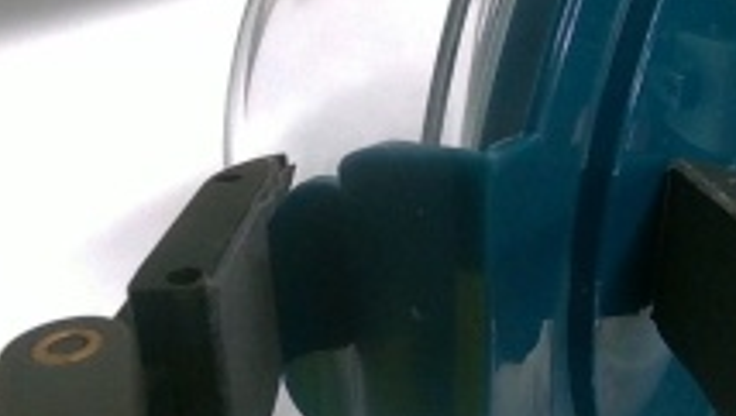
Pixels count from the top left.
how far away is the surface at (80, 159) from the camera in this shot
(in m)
Somewhere near 0.200 m.
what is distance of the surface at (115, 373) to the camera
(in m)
Looks like 0.070 m.
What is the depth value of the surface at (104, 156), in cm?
I'd estimate 20.4 cm.
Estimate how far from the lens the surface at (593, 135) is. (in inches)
Roughly 3.7 in from the viewpoint.
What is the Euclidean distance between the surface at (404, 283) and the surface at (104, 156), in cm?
Straight line: 13.9 cm.
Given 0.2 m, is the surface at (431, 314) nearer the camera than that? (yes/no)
Yes.
